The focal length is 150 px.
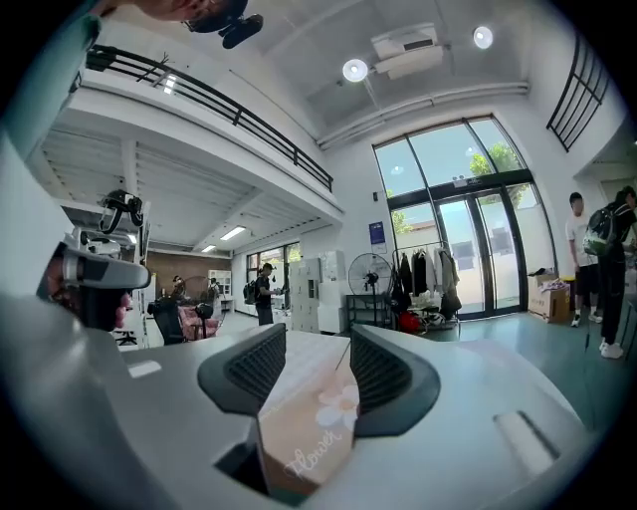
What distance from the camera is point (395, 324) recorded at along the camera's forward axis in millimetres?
2254

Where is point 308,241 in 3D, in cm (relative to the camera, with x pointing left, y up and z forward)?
(28.5, 27.4, 388.4)

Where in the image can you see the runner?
[319,427]

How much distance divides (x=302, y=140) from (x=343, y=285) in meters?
3.452

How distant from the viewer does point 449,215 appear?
233.8 cm

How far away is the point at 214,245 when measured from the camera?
448.0 centimetres

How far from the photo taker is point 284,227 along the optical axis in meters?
4.100

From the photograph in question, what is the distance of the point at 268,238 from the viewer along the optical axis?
15.637ft

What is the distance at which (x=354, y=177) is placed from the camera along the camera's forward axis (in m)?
3.306

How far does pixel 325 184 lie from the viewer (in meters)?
3.411

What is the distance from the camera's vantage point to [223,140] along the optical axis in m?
1.298

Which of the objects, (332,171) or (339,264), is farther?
(332,171)

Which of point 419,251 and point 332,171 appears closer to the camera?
point 419,251

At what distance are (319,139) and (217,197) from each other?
2.979 meters

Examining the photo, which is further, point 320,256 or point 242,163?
point 320,256

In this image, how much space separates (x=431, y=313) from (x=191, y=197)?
4665 millimetres

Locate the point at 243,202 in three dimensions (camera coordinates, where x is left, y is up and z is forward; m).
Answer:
(1.333, 0.871, 2.406)

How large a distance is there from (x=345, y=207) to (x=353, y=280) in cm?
167.0
